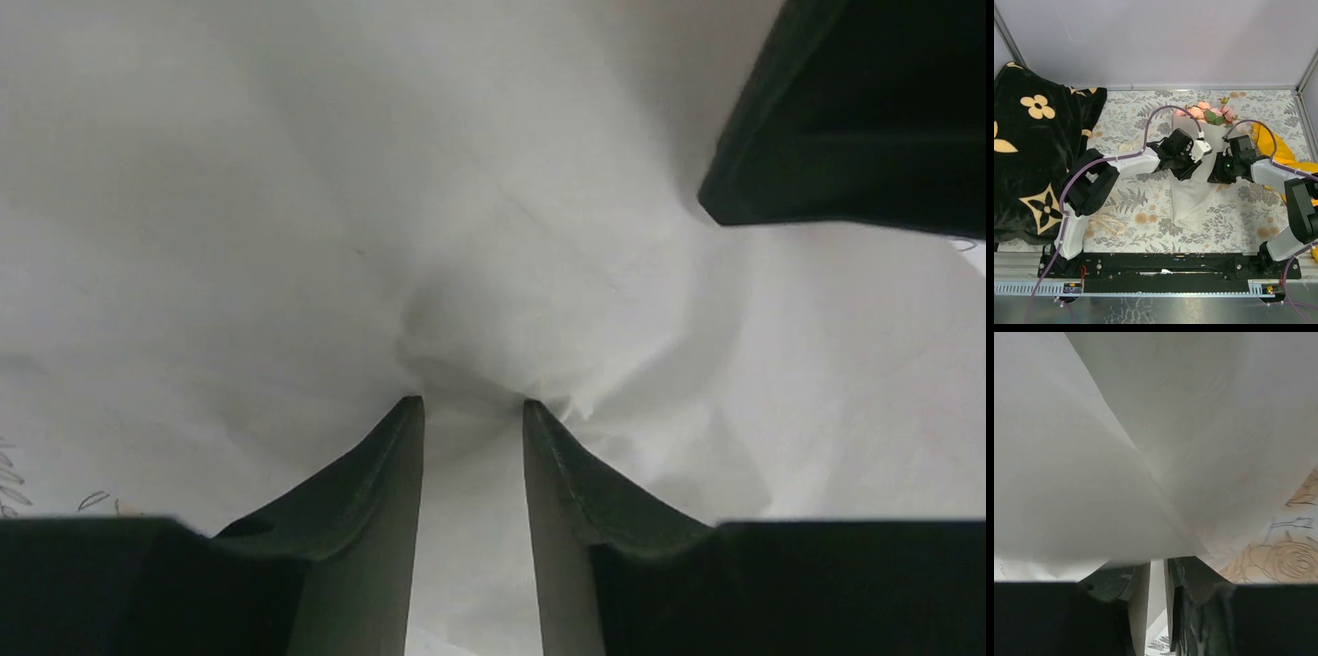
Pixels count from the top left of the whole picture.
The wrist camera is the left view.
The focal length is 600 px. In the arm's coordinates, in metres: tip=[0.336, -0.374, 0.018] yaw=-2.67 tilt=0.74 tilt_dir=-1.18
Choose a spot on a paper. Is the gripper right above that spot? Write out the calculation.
Paper: pixel (243, 207)
Where the gripper would land: (474, 402)
Gap right in the image ≈ -0.057 m
Gap up in the image ≈ 0.051 m
Image right, in the arm's axes = (cos(yaw), sin(yaw)) = (cos(-2.67), sin(-2.67)) = (-0.891, -0.454)
Image up, in the arm's axes = (-sin(yaw), cos(yaw)) = (0.454, -0.891)
Move = gap right * image right + gap up * image up = -0.057 * (-0.891, -0.454) + 0.051 * (0.454, -0.891) = (0.074, -0.020) m
Goal = tip + move = (0.336, -0.374) + (0.074, -0.020) = (0.410, -0.394) m
Length of the move = sqrt(0.074^2 + (-0.020)^2) = 0.077 m
Lined up (within 0.02 m)? 0.077 >= 0.02, so no
